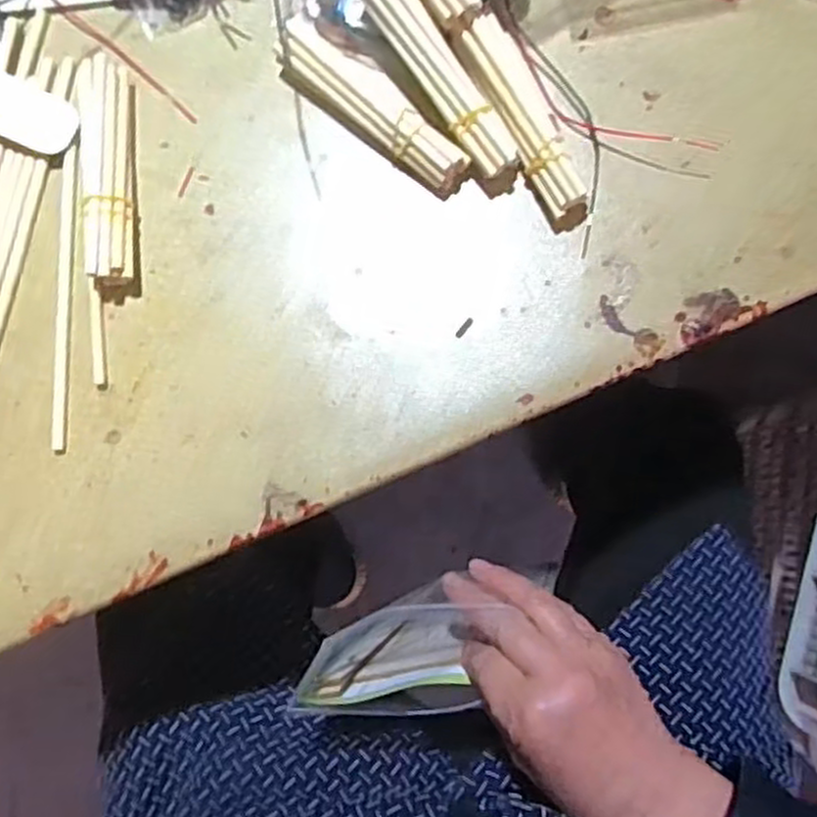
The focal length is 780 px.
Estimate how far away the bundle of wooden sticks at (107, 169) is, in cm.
35.9
